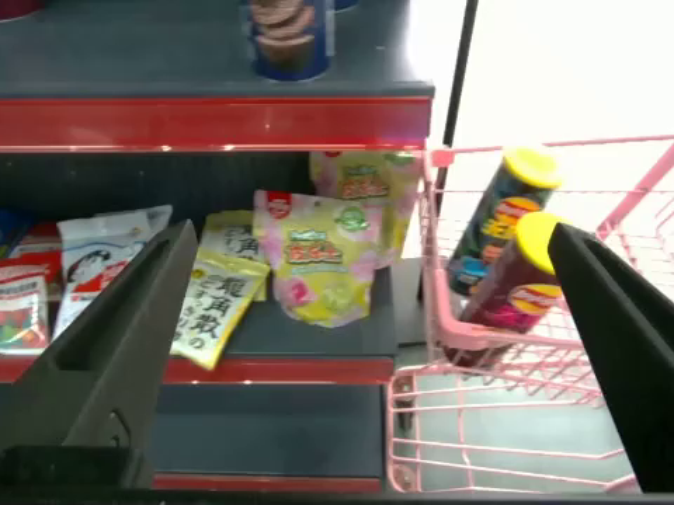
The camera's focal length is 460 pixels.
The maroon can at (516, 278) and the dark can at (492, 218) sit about 12 cm from each other.
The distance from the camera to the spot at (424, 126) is 35 cm.
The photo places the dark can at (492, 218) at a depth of 51 cm.
